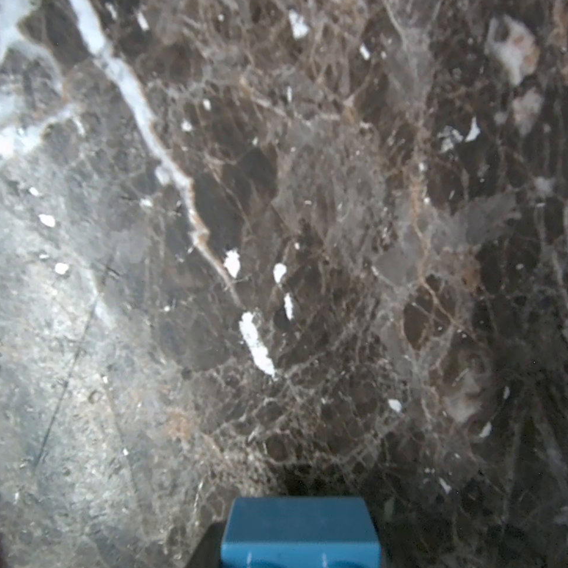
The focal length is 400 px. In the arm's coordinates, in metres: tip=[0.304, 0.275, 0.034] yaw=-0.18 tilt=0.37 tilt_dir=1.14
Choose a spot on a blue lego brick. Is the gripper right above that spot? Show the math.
Blue lego brick: at (300, 548)
Going straight down, the gripper lands at: (295, 543)
Offset right in the picture ≈ -0.001 m
Offset up in the picture ≈ 0.009 m
Picture right, in the arm's axes = (cos(yaw), sin(yaw)) = (cos(-0.18), sin(-0.18)) = (0.984, -0.179)
Picture up, in the arm's axes = (-sin(yaw), cos(yaw)) = (0.179, 0.984)
Move = offset right × picture right + offset up × picture up = -0.001 × (0.984, -0.179) + 0.009 × (0.179, 0.984) = (0.001, 0.009) m
Goal = tip + move = (0.304, 0.275) + (0.001, 0.009) = (0.305, 0.284) m
Length of the move = √(0.001² + 0.009²) = 0.009 m
Lined up (within 0.02 m)? 0.009 < 0.02, so yes
